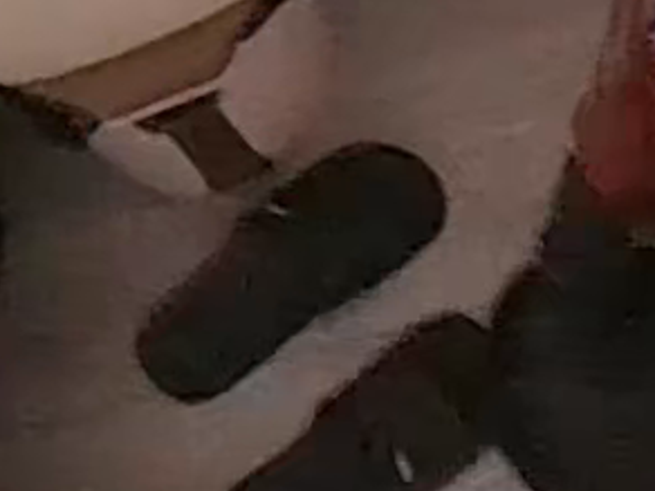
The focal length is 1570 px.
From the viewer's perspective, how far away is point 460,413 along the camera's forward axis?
1.260 m

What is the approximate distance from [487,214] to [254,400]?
0.262m

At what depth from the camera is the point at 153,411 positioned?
1.348 m

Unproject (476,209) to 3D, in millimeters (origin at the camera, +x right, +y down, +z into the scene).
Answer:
(131, -32, 1379)

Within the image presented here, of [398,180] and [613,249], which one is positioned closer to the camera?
[613,249]

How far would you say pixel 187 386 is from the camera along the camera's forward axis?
1.346 m

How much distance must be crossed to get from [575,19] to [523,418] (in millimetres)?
363

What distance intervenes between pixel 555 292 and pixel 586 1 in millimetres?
297

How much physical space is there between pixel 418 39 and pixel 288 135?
138 millimetres

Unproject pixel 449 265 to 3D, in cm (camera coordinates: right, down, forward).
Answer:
(10.8, 1.8, 139.0)

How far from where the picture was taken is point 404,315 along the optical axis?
54.55 inches

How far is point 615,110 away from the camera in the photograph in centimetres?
116.3

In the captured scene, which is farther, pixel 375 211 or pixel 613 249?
pixel 375 211

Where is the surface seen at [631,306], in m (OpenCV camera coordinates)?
(0.236, 0.047, 1.208)

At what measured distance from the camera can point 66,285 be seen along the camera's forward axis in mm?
1343

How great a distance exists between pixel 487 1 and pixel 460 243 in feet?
0.693

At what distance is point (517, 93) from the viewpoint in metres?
1.375

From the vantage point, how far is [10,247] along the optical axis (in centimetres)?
133.1

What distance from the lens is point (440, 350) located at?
1.255 metres

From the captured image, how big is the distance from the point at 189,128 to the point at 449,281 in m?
0.313
